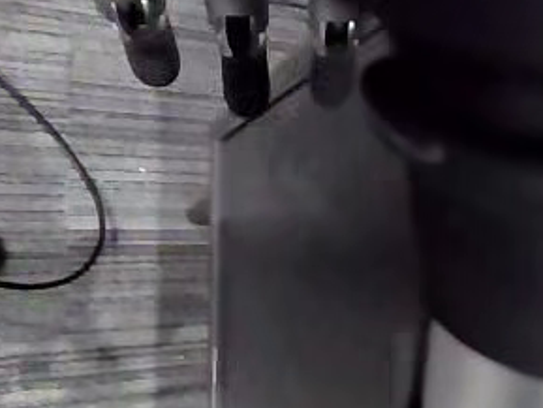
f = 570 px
Q1. camera to point (181, 215) longer than camera to point (448, 51)? Yes or no?
A1. Yes.

Q2. Point (406, 301) — depth (metres)? Reply in plain English.
A2. Depth: 0.181 m.

Q3. If I'm looking through this camera, how far away is point (203, 384) (metres)? Reply in plain English.
A3. I'd estimate 0.619 m.

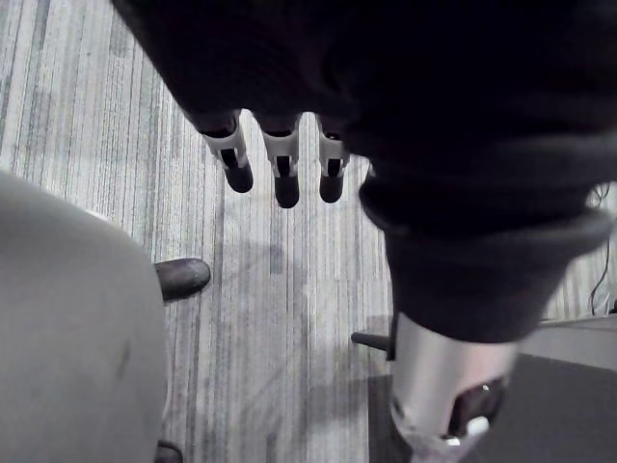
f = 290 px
Q4. camera to point (228, 64) longer than camera to point (196, 294)? Yes or no?
A4. No.

Q5. Point (328, 177) — depth (metres)? Reply in plain English.
A5. Depth: 0.166 m.

Q6. If I'm looking through this camera, how far away is point (440, 256) (metres)? Reply in plain English.
A6. I'd estimate 0.054 m.

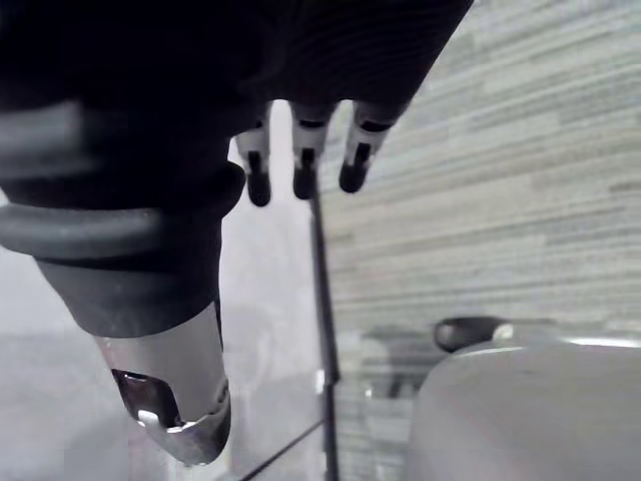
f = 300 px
Q7. camera to point (256, 180) longer than camera to point (479, 194)? Yes or no?
A7. No.

Q8. Point (175, 391) — depth (metres)? Reply in plain English.
A8. Depth: 0.071 m.

Q9. If I'm looking through this camera, how far away is point (602, 95) (metres)? Reply in plain English.
A9. I'd estimate 0.513 m.

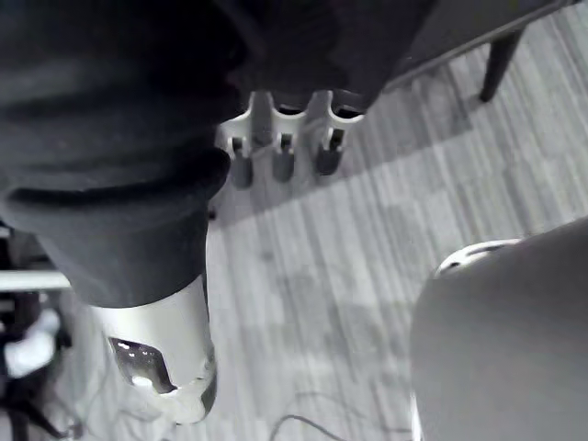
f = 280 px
Q10. Point (169, 268) — depth (metres)? Reply in plain English.
A10. Depth: 0.063 m.

Q11. If I'm looking through this camera, how far away is point (553, 73) (metres)? Reply in plain English.
A11. I'd estimate 0.496 m.

